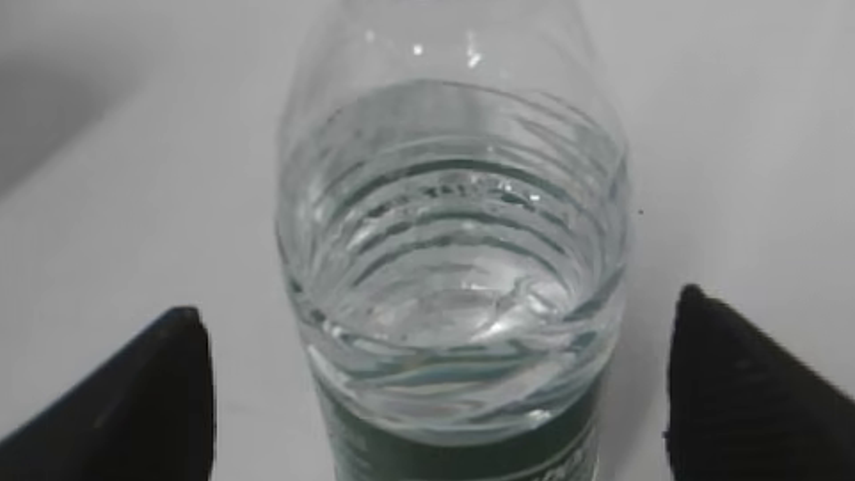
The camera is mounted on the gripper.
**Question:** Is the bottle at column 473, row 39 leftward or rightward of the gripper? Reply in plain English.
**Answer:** Relative to my fingers, the bottle at column 473, row 39 is on my right.

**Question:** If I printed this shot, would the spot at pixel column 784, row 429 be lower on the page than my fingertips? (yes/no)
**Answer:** Yes.

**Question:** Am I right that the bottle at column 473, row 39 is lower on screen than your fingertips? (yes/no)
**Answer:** No.

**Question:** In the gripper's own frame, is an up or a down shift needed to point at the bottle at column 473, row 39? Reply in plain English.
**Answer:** In the tool frame, pointing straight at the bottle at column 473, row 39 requires the gripper to move down.

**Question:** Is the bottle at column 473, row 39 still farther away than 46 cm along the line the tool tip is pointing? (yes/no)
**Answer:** No

